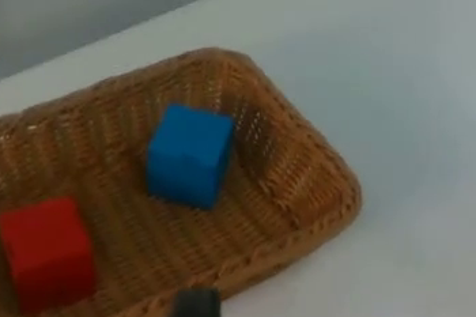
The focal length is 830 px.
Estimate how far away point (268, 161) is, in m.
0.62
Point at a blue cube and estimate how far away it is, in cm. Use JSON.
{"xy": [189, 148], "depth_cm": 57.6}
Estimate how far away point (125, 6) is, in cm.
79.9
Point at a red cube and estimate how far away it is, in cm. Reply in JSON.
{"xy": [46, 241], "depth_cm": 51.8}
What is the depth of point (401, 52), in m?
0.76
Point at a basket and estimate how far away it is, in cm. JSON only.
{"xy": [289, 193], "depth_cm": 60.6}
